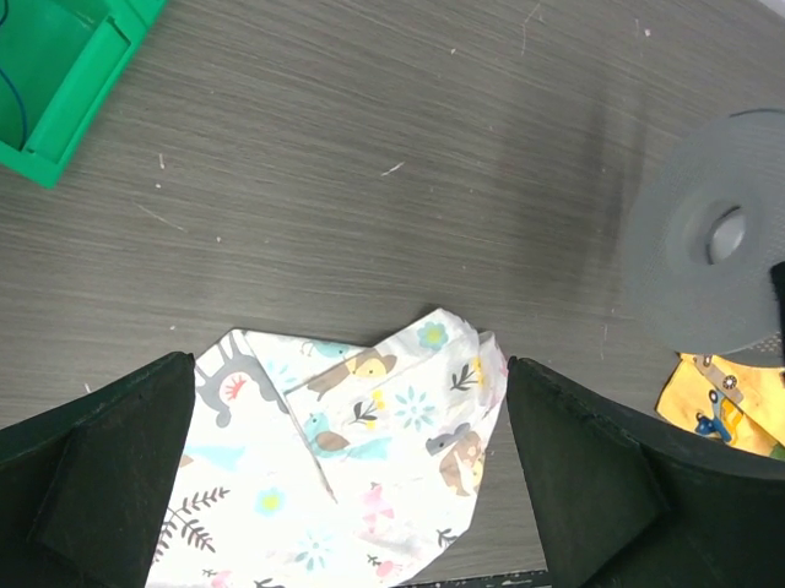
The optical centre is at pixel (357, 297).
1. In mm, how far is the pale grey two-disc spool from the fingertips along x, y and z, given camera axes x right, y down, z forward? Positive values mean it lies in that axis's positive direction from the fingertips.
(292, -89, 227)
